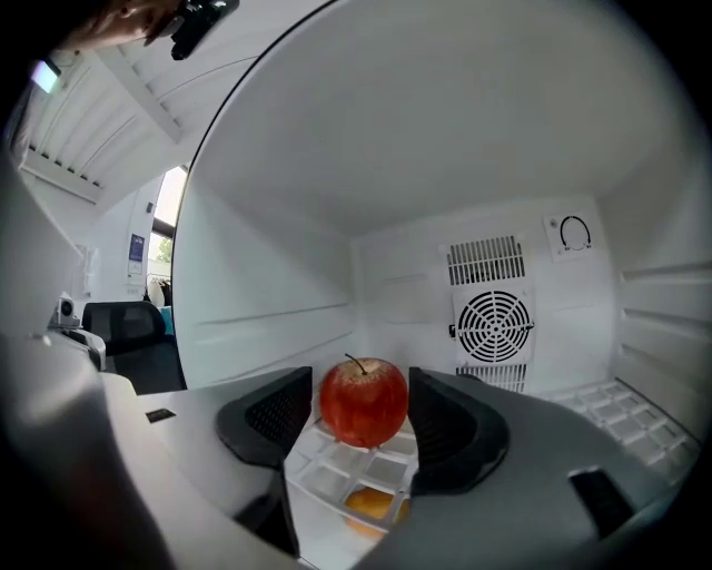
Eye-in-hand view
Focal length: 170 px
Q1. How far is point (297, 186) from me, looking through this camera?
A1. 11.6 cm

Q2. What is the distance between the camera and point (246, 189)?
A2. 10.1 cm

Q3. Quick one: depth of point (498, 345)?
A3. 14.6 cm

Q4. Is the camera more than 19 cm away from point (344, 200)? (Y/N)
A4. N

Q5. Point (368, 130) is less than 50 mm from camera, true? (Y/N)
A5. N

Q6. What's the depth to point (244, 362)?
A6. 10.1 cm

